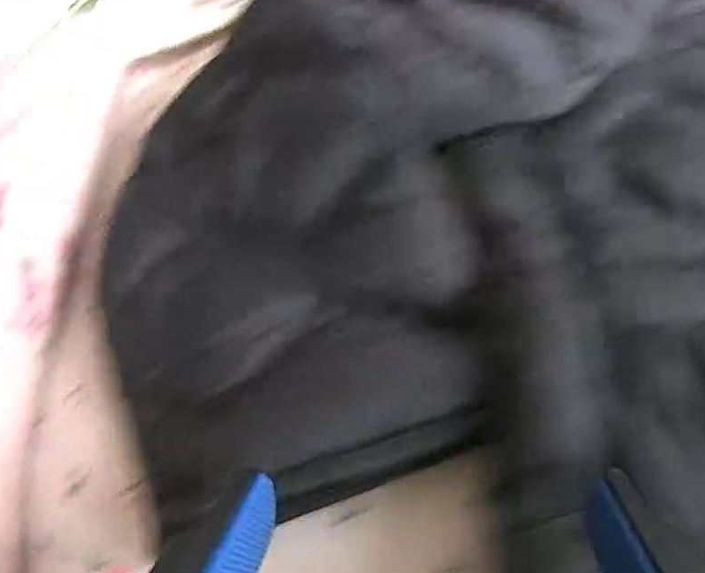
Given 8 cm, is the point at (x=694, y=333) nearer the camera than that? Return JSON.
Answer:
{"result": false}
